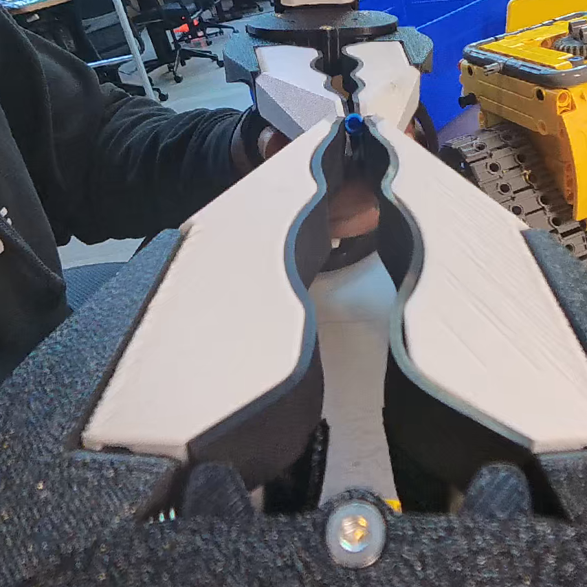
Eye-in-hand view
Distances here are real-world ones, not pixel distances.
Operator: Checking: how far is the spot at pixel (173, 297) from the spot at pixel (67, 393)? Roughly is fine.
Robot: 2 cm
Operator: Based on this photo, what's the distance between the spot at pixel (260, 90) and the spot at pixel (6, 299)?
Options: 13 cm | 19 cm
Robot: 19 cm
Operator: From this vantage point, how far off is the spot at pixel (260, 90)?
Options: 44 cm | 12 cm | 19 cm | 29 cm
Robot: 19 cm
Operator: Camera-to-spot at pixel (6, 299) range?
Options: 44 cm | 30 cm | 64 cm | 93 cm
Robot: 30 cm
